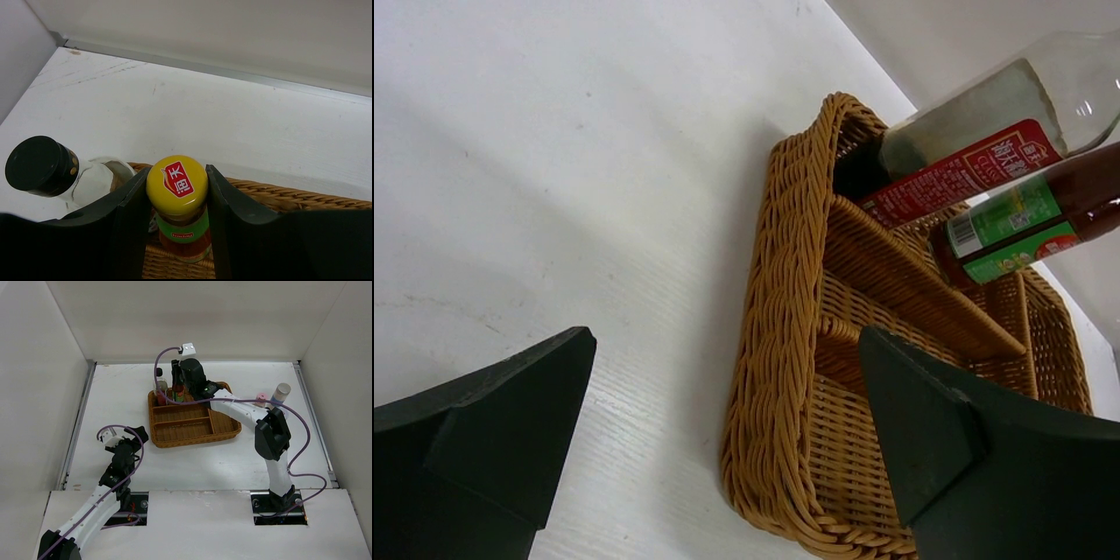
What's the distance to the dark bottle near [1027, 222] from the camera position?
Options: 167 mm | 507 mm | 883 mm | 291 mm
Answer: 291 mm
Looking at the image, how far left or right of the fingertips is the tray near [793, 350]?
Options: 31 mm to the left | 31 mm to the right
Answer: 31 mm to the right
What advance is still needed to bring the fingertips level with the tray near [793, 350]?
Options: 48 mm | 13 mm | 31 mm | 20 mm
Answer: 31 mm
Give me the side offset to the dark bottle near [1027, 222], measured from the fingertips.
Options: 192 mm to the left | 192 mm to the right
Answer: 192 mm to the right
